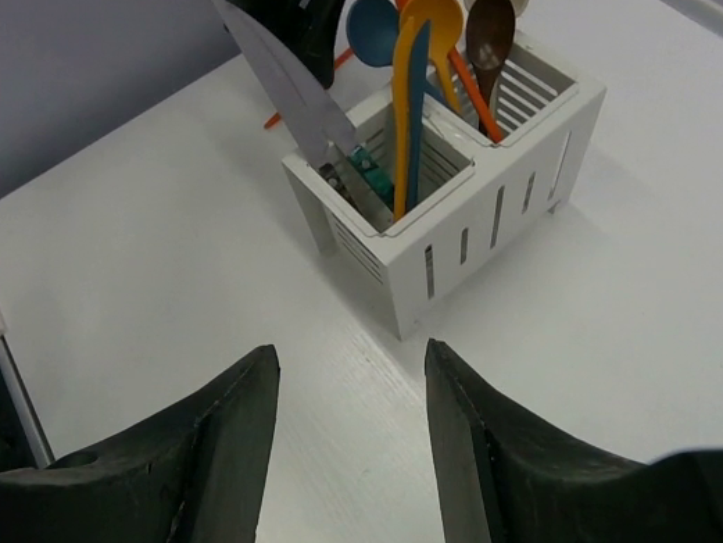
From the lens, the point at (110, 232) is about 51.2 centimeters away.
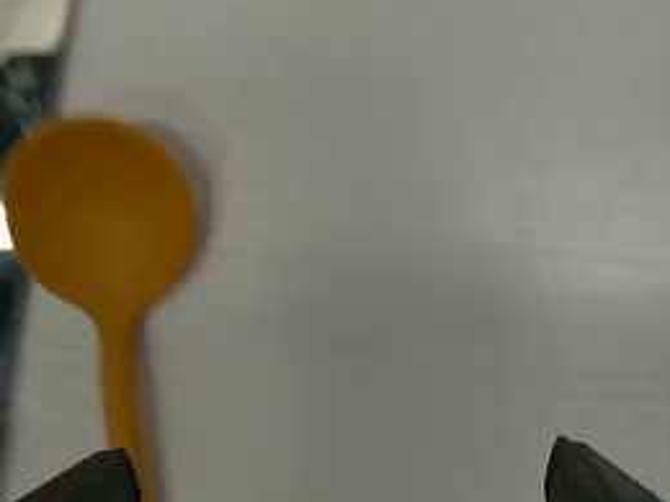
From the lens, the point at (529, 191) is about 23.4 centimeters away.
